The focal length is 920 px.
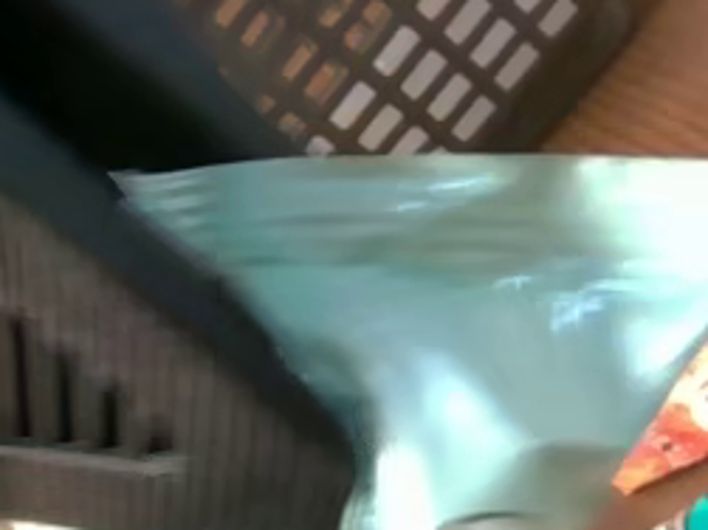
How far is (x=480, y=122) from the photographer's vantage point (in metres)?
0.56

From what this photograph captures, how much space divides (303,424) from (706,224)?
33mm

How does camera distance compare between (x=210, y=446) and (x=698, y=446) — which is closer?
(x=210, y=446)

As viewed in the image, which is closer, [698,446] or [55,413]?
[55,413]

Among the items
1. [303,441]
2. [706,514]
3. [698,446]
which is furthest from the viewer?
[698,446]

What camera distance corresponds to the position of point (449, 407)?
0.07 m

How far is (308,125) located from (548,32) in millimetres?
145

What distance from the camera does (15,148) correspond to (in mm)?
68

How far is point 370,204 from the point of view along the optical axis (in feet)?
0.25

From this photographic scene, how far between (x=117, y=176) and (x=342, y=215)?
0.02 m

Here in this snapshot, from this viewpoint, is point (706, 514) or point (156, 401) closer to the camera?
point (156, 401)

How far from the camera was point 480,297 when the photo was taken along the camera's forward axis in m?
0.07

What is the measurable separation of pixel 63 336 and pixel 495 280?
34mm

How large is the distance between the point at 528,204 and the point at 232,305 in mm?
24

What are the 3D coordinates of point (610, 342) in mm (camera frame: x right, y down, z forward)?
(19, 6, 71)

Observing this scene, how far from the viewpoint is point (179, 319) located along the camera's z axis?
0.07m

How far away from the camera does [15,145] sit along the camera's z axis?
68 millimetres

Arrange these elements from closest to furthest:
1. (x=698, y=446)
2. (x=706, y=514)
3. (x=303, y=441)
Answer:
1. (x=303, y=441)
2. (x=706, y=514)
3. (x=698, y=446)

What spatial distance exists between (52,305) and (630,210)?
44 mm

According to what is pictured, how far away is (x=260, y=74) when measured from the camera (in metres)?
0.49

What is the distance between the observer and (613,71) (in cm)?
56.9

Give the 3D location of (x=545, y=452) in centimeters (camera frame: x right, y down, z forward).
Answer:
(1.3, 1.3, 6.7)

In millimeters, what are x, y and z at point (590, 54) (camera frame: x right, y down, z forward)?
(132, -118, 565)
